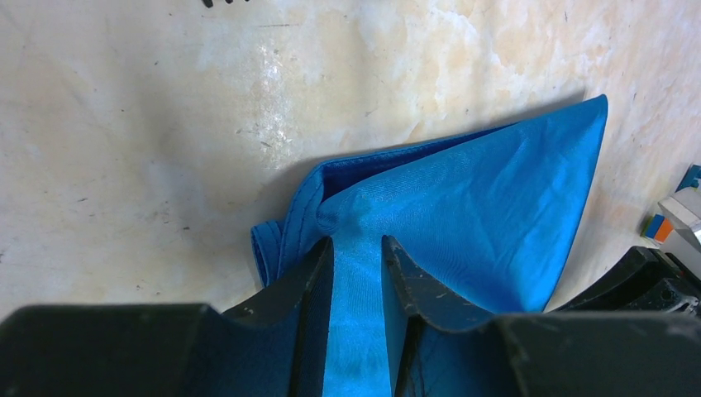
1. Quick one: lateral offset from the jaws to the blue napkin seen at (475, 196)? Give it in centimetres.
right 6.8
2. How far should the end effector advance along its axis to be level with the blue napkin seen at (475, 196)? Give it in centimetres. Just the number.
5.1
